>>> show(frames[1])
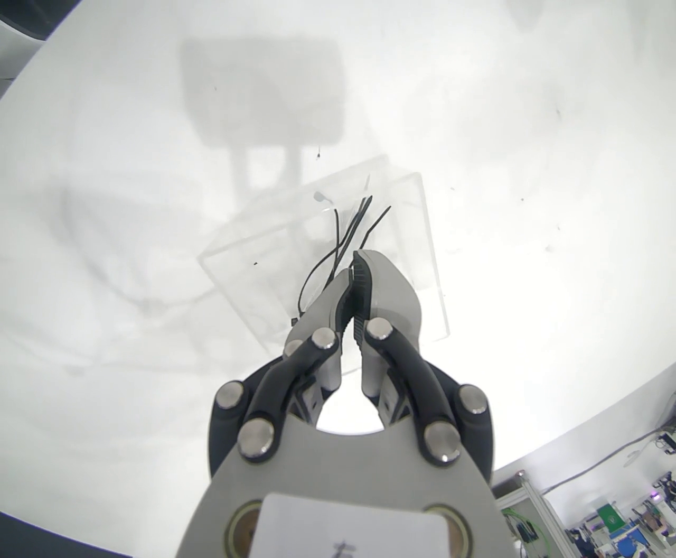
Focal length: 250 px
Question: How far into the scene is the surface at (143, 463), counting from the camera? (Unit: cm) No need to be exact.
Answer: roughly 21 cm

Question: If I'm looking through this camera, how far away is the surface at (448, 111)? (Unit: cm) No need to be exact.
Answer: roughly 13 cm

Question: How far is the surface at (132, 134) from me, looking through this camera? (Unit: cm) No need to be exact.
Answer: roughly 10 cm

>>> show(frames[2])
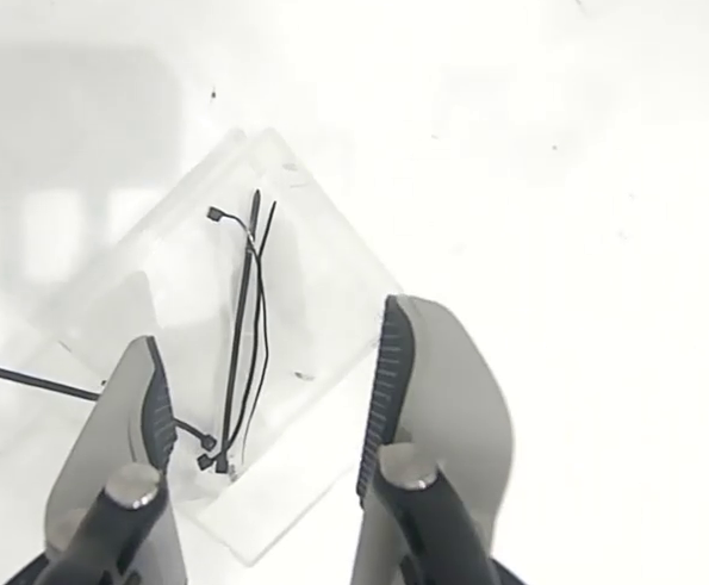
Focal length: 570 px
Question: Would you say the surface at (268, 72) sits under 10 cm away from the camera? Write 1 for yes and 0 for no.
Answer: 0

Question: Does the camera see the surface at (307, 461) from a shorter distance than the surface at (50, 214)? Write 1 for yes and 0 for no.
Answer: 0

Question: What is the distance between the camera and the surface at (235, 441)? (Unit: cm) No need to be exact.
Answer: roughly 20 cm

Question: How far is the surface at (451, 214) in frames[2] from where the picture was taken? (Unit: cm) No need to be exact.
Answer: roughly 22 cm

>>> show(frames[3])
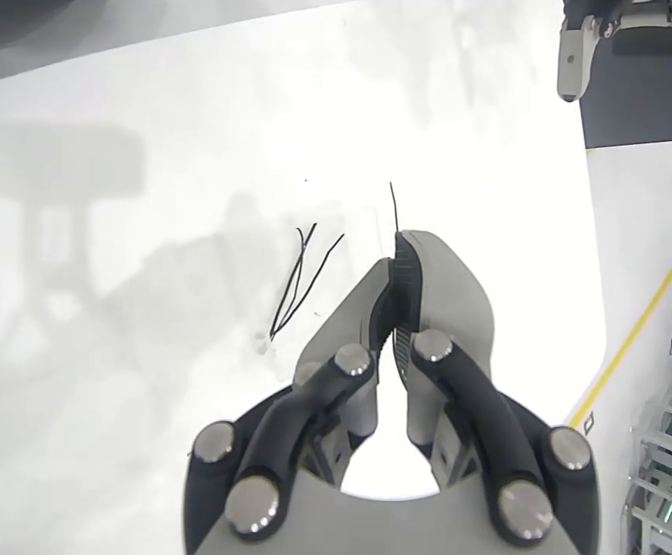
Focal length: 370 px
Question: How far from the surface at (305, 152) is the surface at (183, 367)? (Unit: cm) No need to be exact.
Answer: roughly 16 cm

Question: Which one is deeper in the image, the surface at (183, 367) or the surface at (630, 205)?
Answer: the surface at (630, 205)

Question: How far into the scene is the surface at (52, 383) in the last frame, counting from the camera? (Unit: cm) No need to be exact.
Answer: roughly 21 cm

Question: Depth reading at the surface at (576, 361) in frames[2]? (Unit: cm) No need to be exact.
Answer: roughly 26 cm

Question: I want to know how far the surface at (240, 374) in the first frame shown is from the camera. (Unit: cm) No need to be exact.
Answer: roughly 18 cm

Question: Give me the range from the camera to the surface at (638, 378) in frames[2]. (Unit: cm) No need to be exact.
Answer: roughly 27 cm

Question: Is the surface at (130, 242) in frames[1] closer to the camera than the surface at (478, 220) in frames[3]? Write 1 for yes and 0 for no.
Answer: 1

